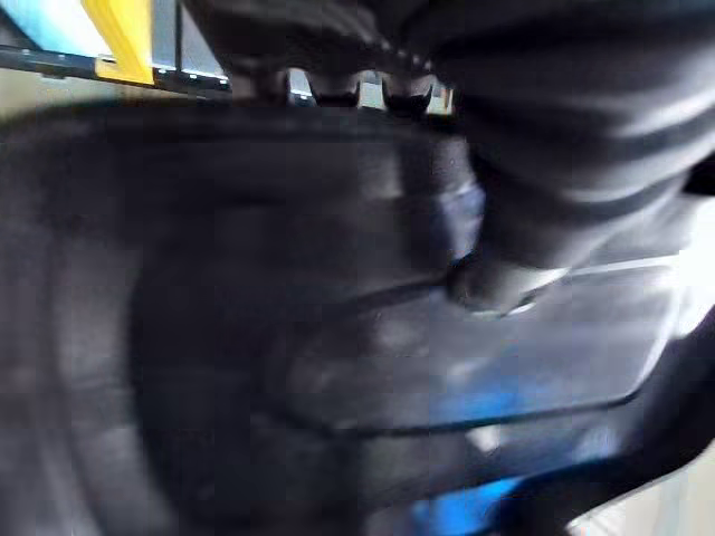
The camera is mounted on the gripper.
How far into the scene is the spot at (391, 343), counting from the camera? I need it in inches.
I'd estimate 5.2 in.
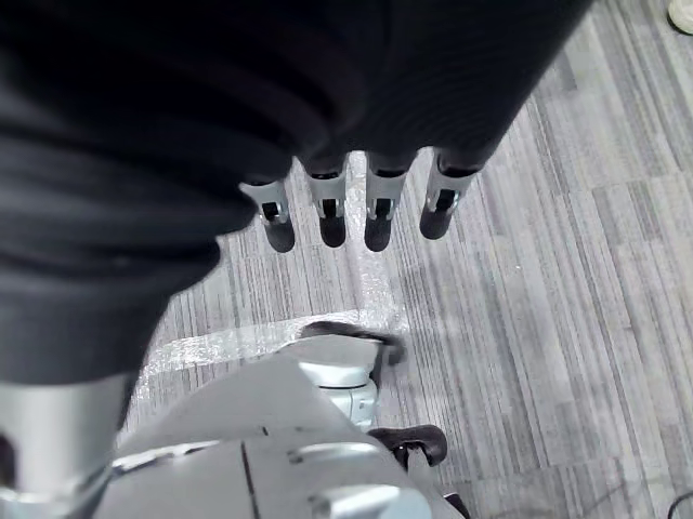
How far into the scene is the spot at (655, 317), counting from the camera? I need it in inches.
I'd estimate 22.4 in.
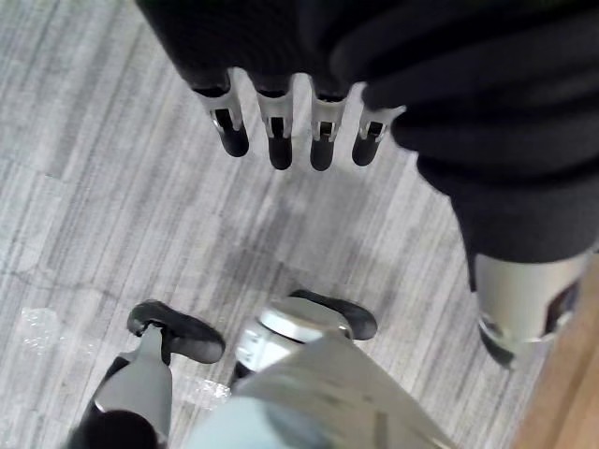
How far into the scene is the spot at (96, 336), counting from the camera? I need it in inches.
I'd estimate 22.0 in.
